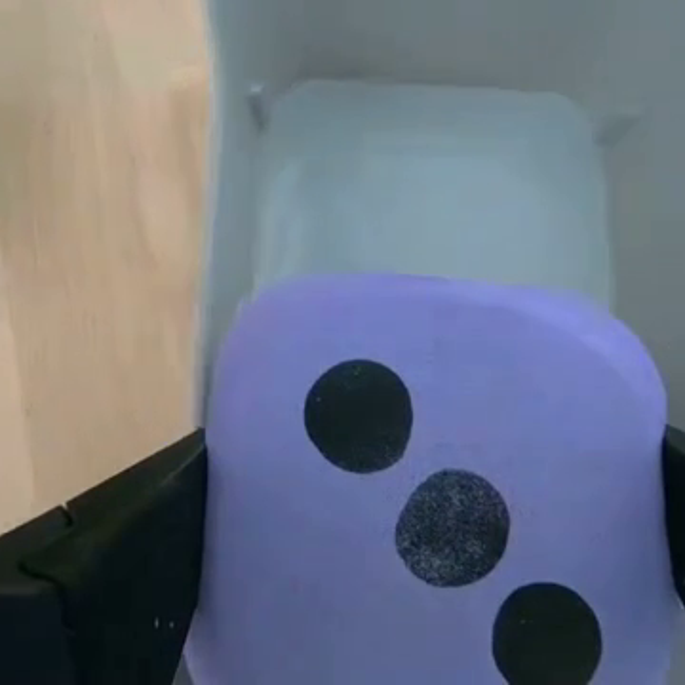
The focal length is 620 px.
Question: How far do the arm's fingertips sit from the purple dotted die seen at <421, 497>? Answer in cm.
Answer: 1.3 cm

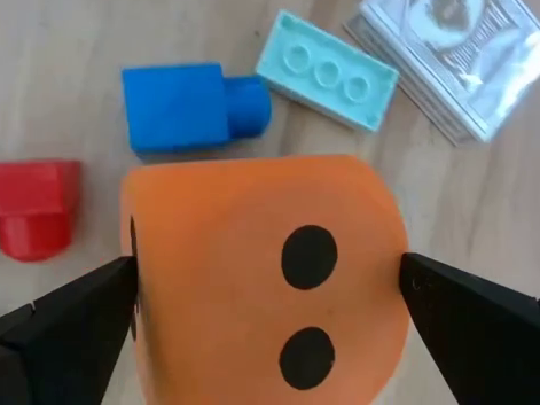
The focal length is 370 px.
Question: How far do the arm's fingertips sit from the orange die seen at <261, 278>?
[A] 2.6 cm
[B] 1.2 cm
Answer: B

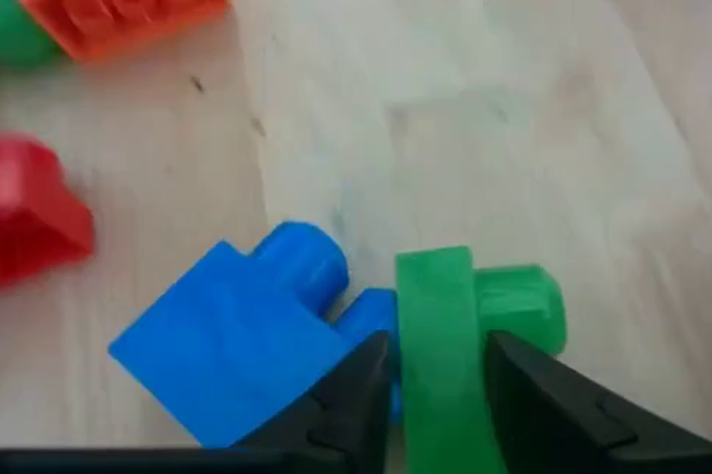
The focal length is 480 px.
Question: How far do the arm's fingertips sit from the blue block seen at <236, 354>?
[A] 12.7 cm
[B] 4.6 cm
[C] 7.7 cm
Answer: B

